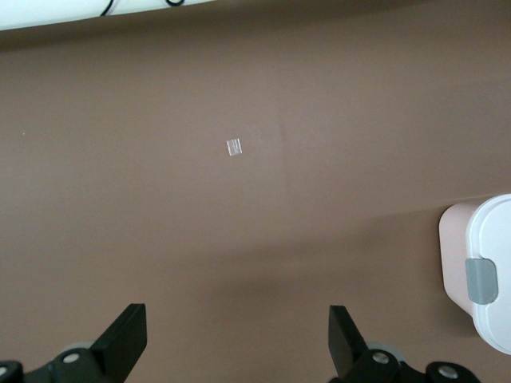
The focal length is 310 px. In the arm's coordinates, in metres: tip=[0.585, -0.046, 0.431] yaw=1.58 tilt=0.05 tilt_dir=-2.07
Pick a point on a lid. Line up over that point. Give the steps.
Lid: at (489, 230)
Going straight down, the gripper lands at: (263, 213)
Gap right in the image: about 0.331 m
Gap up in the image: about -0.015 m
Image right, in the arm's axes = (cos(yaw), sin(yaw)) = (cos(1.58), sin(1.58)) = (-0.009, 1.000)
Image up, in the arm's axes = (-sin(yaw), cos(yaw)) = (-1.000, -0.009)
Move = gap right * image right + gap up * image up = 0.331 * (-0.009, 1.000) + (-0.015) * (-1.000, -0.009) = (0.012, 0.331) m
New position = tip + move = (0.585, -0.046) + (0.012, 0.331) = (0.597, 0.285) m
Distance to move = sqrt(0.012^2 + 0.331^2) = 0.331 m
Lined up to begin with (within 0.02 m)? 0.331 >= 0.02, so no
